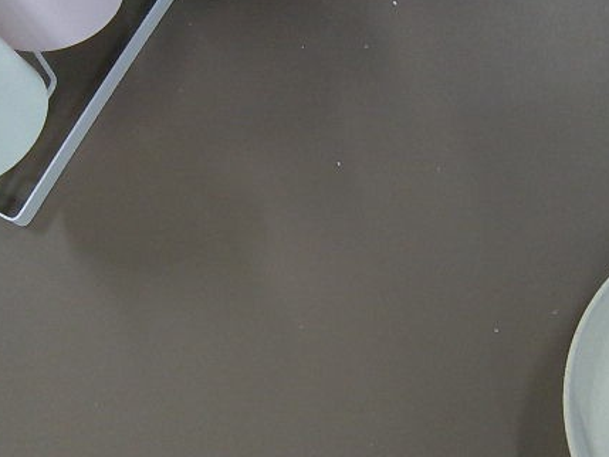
lens-to-cup rack at pixel (119, 73) distance = 0.409 m
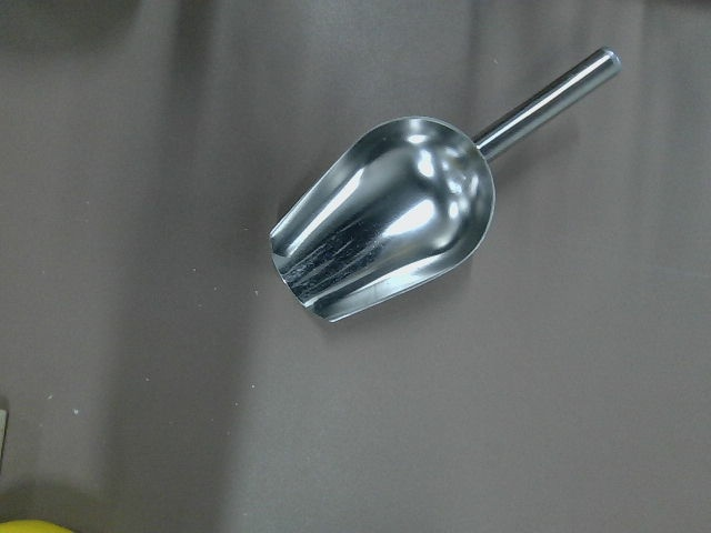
lens-to-metal scoop at pixel (384, 232) distance = 0.326 m
